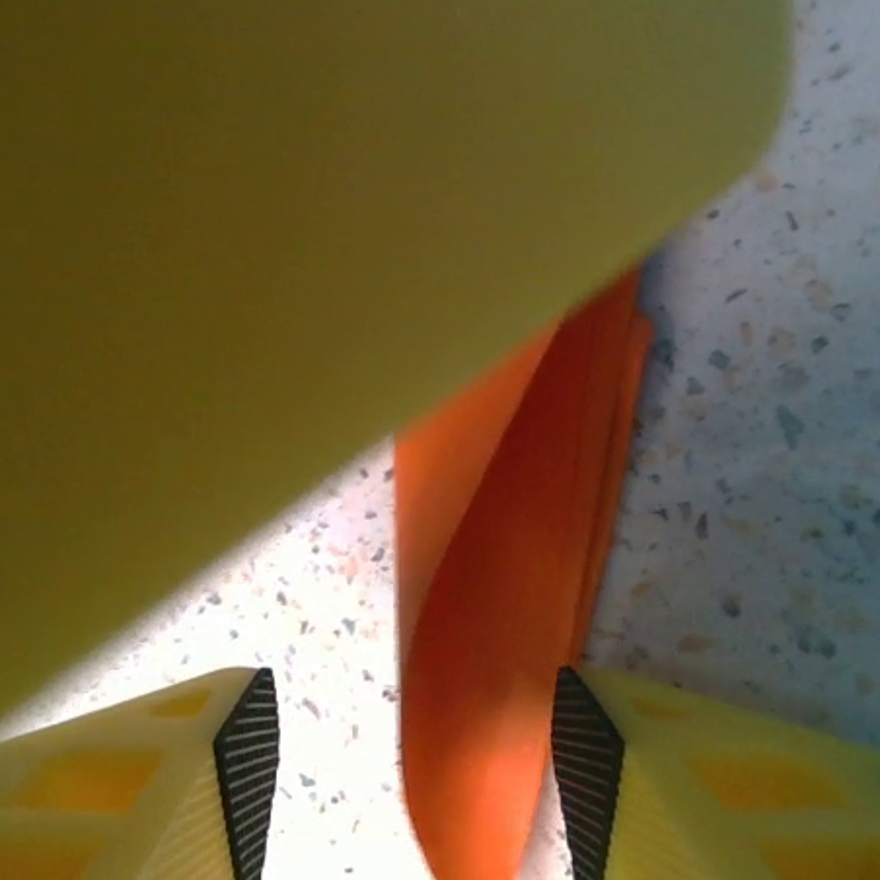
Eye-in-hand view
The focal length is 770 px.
How far to the side of the end effector does the orange sheet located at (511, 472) lie, in cm? Tell me briefly.

For the orange sheet: 1.3 cm right.

How far should I advance the hand so its fingertips are level with the orange sheet, in cm? Tell me briefly.

About 1.8 cm along the axis.

